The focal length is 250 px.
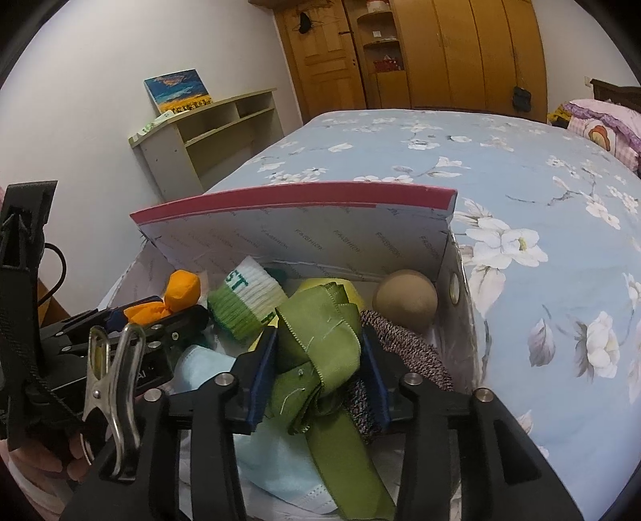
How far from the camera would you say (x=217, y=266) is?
226mm

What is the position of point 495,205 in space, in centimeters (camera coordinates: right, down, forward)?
(21.6, -7.9, 24.3)

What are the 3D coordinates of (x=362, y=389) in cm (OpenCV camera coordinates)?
(1.8, 5.2, 9.6)

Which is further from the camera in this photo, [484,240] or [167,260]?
[167,260]

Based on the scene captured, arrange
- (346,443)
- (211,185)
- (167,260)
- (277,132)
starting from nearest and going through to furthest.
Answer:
(346,443) → (167,260) → (211,185) → (277,132)

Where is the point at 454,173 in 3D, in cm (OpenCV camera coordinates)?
(20.8, -14.9, 32.3)

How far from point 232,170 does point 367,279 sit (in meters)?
1.962

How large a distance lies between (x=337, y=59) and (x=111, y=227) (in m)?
2.928

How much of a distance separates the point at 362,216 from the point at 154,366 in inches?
5.41

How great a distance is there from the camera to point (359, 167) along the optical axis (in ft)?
1.275

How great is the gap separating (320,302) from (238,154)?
6.863 ft

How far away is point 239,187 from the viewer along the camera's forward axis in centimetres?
44.3

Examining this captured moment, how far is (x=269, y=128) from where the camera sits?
1802 mm

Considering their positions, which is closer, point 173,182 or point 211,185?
point 173,182

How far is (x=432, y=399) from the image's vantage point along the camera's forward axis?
6.3 cm

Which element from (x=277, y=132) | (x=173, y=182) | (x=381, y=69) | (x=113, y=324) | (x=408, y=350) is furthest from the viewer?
(x=381, y=69)

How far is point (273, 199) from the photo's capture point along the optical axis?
0.470 feet

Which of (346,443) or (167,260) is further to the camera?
(167,260)

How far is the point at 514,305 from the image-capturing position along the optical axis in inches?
5.43

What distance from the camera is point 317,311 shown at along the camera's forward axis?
0.108 meters

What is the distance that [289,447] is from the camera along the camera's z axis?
9.6 cm

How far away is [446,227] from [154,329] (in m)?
0.174

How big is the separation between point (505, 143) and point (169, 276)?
75.6 centimetres
